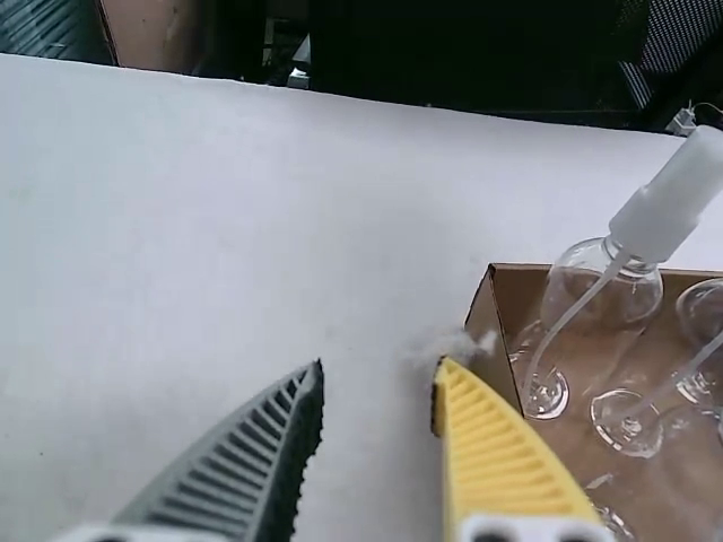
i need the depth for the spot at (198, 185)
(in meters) About 0.344 meters.
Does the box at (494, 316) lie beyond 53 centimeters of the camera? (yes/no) No.
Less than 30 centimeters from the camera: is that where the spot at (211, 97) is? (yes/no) No.
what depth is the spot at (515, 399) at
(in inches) About 8.2 inches.
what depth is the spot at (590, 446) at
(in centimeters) About 24.5 centimeters.
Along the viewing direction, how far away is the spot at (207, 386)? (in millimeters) About 246 millimeters.
